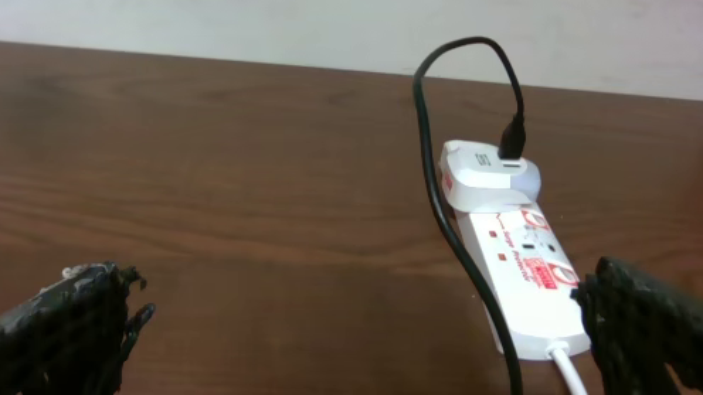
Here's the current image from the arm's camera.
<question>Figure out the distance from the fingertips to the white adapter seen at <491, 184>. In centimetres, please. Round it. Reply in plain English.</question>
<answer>The gap is 27 cm.</answer>
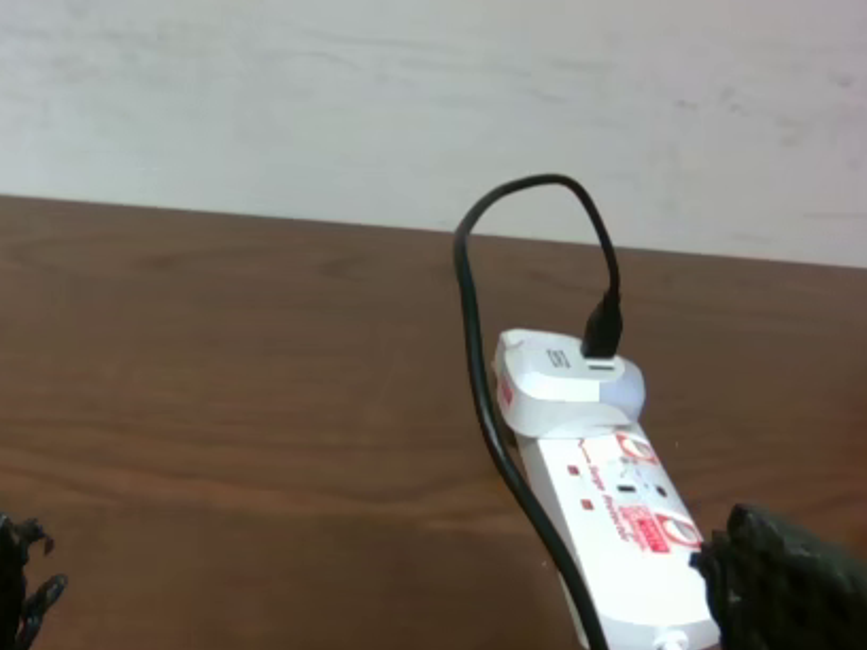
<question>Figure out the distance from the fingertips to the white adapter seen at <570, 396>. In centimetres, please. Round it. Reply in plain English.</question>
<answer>The gap is 27 cm.</answer>
